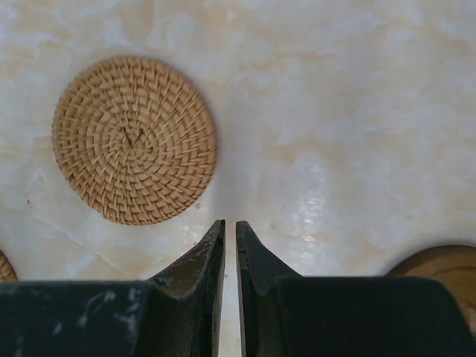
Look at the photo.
In the actual world, the smooth brown wooden coaster at [439, 271] is how far from the round woven straw coaster at [134, 140]?
1) 417 millimeters
2) 101 millimeters
3) 205 millimeters
4) 50 millimeters
3)
How much is the width of the round woven straw coaster at [134, 140]?
1) 98 millimeters
2) 46 millimeters
1)
